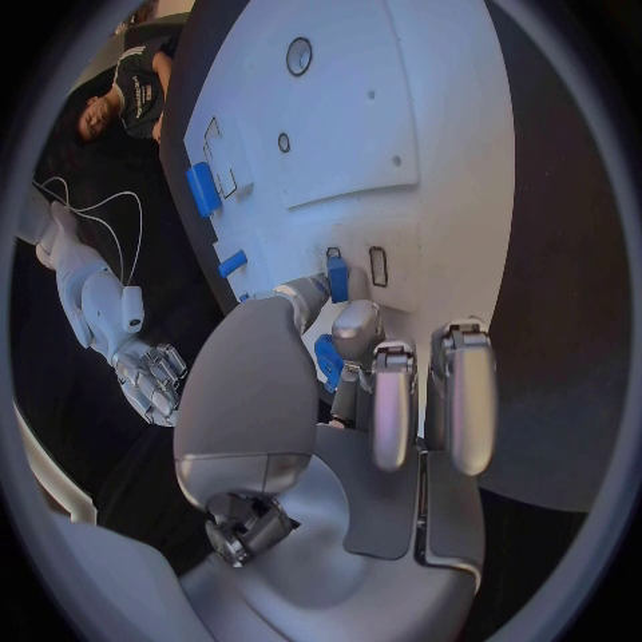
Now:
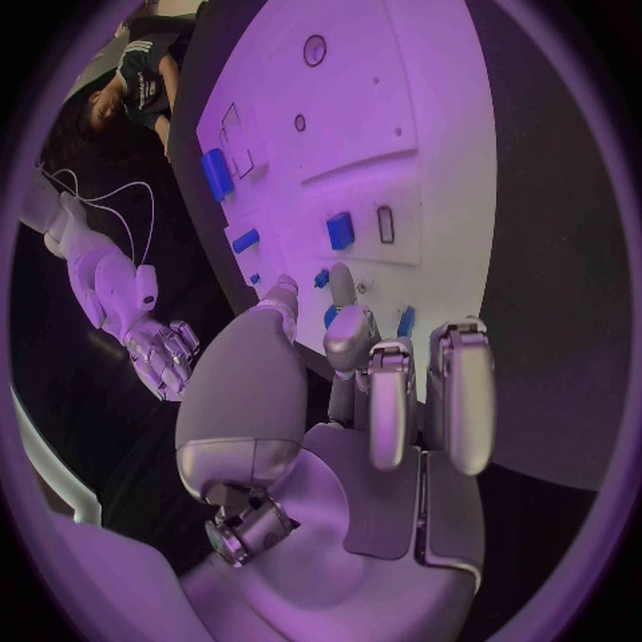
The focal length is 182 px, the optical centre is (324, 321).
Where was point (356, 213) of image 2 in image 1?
[346, 250]
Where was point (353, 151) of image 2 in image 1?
[343, 181]
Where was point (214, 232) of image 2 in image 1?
[205, 245]
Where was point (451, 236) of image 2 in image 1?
[452, 284]
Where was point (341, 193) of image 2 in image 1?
[330, 226]
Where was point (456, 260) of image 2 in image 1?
[456, 309]
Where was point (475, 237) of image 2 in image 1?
[479, 287]
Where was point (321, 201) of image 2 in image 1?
[308, 232]
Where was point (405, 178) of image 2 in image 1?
[403, 216]
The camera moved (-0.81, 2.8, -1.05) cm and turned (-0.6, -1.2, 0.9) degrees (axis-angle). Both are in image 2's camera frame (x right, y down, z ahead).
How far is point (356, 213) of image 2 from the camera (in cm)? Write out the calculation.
Match in image 1: (346, 250)
Lens distortion: too large to triangulate
Estimated depth ≈ 13.9 cm
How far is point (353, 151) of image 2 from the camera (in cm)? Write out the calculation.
Match in image 1: (343, 181)
Lens distortion: too large to triangulate
Estimated depth ≈ 11.1 cm
